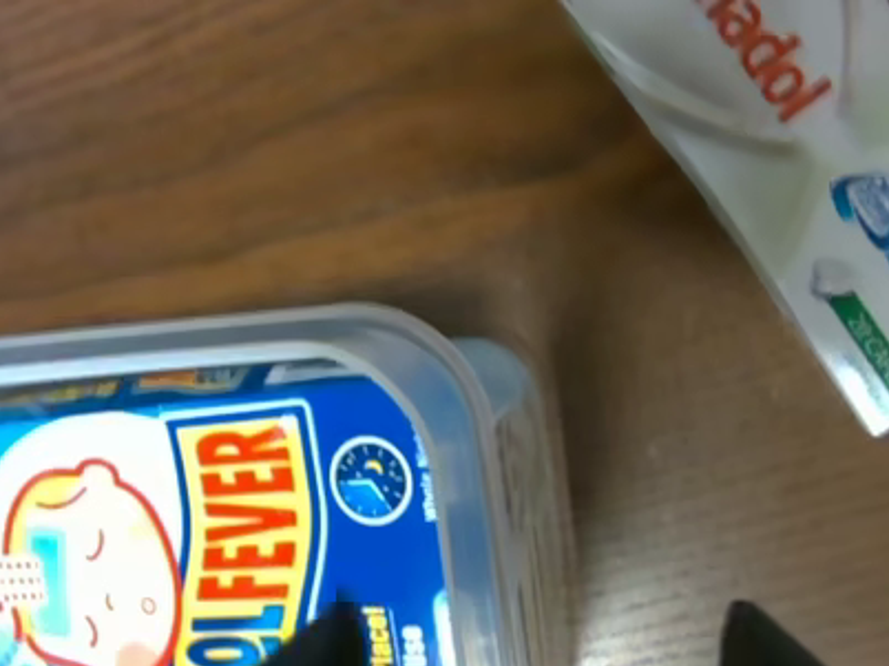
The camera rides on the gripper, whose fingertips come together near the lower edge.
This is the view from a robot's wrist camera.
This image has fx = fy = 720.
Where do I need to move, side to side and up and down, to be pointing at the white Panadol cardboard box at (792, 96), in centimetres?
5 cm right, 7 cm up
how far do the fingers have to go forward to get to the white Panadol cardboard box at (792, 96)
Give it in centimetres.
9 cm
